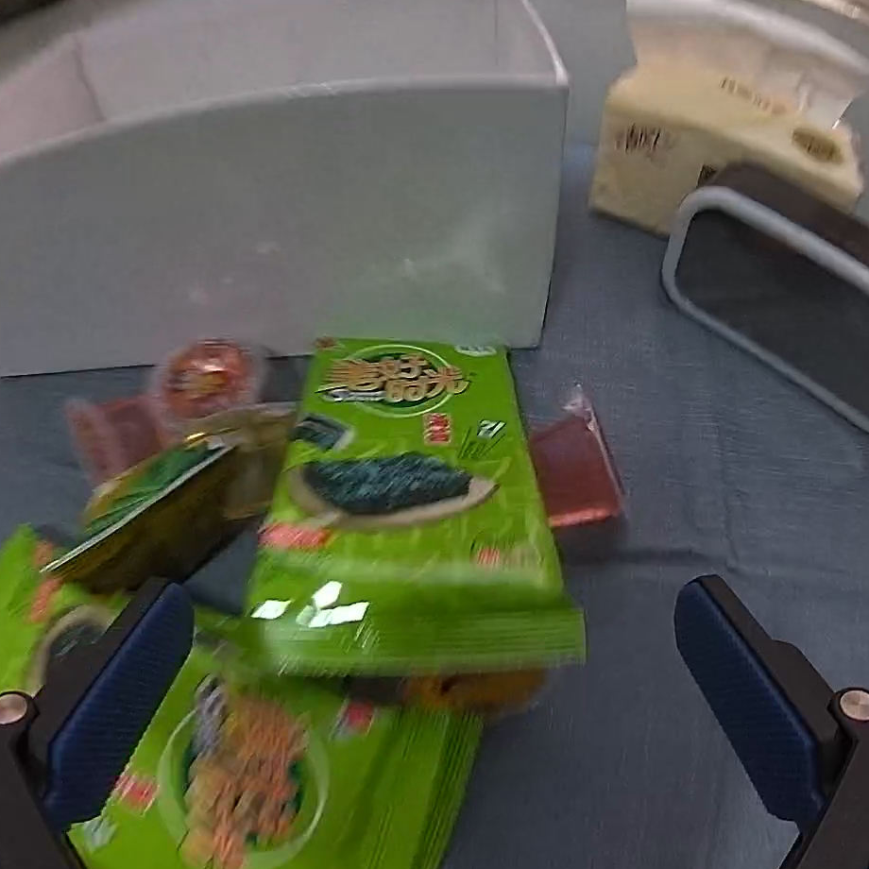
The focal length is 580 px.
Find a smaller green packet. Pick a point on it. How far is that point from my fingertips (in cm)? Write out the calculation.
Where the fingertips would meet: pixel (433, 575), depth ~ 12.9 cm
Smaller green packet: pixel (404, 553), depth ~ 13.6 cm
Forward = object depth - fingertip depth = 13.6 - 12.9 = 0.7 cm
Right of the fingertips ~ -0.7 cm
Down from the fingertips ~ -0.4 cm
Total distance = sqrt(forward**2 + right**2 + down**2) = sqrt(0.7**2 + (-0.7)**2 + (-0.4)**2) = 1.1 cm
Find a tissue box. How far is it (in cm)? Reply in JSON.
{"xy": [673, 123], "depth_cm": 23.4}
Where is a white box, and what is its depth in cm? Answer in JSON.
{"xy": [332, 153], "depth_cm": 16.6}
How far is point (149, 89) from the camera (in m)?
0.316
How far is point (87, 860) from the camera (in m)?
0.095
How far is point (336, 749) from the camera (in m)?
0.120
